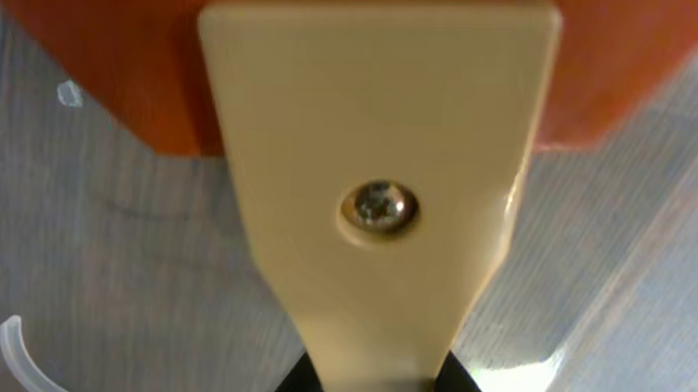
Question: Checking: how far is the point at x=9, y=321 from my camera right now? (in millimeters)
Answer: 127 millimeters

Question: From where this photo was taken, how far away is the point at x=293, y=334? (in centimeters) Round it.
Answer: 13 centimeters

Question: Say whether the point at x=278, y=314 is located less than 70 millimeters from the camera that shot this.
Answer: no

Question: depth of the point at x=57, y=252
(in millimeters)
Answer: 119 millimeters

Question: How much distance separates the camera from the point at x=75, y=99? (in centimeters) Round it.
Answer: 10 centimeters

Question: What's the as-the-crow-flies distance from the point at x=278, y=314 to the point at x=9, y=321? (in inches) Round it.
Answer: 3 inches

